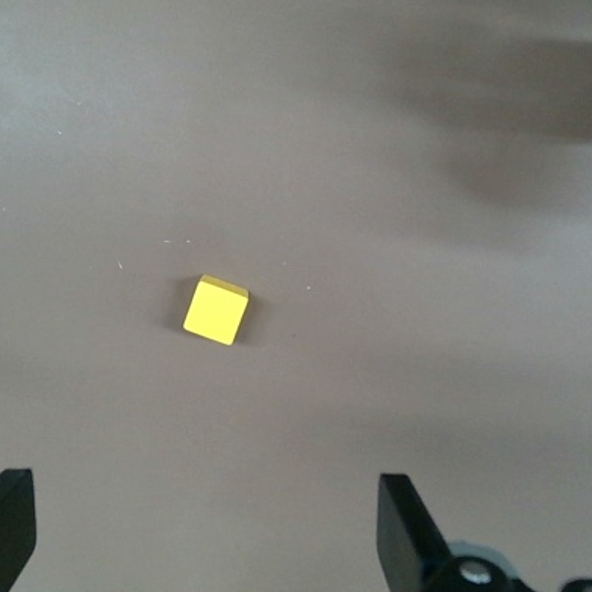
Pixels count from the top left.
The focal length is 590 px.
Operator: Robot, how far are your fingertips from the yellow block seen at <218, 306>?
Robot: Something like 39.2 cm.
